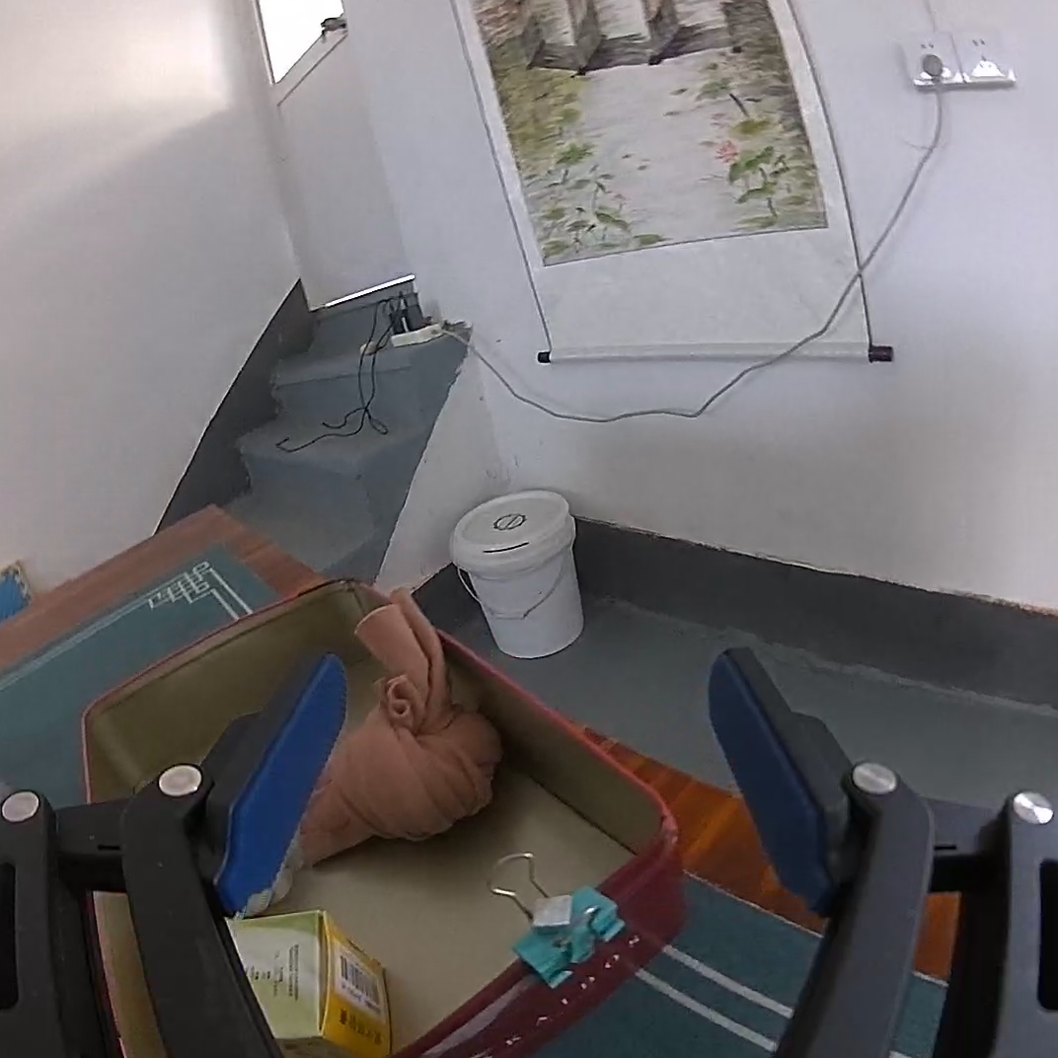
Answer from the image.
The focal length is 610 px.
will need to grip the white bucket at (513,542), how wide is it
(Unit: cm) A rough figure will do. 27 cm.
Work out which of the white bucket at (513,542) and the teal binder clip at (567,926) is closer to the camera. The teal binder clip.
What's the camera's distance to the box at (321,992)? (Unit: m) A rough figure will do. 0.11 m.
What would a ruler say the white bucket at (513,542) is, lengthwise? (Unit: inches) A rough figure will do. 16 in.
